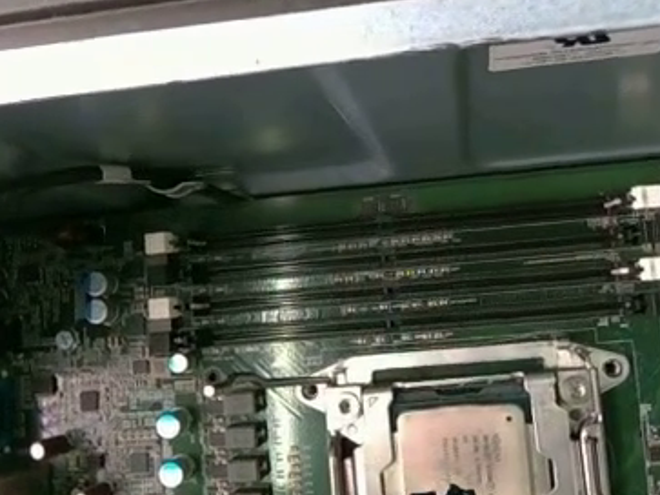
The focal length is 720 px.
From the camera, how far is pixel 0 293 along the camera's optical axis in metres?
0.25

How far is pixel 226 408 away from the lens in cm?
22.9

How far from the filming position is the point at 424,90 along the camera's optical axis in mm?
133

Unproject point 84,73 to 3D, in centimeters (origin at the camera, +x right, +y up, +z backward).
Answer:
(-3.0, 2.1, -8.9)

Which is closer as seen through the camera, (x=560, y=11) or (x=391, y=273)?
(x=560, y=11)

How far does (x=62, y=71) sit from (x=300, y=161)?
0.11 meters

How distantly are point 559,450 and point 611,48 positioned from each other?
5.20 inches

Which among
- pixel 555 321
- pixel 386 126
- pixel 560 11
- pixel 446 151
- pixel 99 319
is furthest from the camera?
pixel 99 319

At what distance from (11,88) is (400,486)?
167 millimetres

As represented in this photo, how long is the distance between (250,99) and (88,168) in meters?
0.08

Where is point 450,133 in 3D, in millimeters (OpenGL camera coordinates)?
(29, 27, -172)

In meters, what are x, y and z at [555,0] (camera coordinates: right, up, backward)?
(0.025, 0.028, -0.079)

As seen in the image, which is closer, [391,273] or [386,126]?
[386,126]

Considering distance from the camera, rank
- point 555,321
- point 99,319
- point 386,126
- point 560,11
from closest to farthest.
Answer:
1. point 560,11
2. point 386,126
3. point 555,321
4. point 99,319

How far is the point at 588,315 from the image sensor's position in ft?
0.71

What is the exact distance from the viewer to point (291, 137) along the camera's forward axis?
173mm

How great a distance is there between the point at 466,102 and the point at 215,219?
116mm

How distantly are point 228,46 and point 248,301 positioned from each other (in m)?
0.16

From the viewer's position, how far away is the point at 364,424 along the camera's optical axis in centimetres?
22.2

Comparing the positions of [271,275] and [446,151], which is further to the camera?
[271,275]

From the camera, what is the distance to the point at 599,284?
213 mm

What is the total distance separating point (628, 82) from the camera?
14.0cm

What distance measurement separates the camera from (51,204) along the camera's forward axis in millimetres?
228
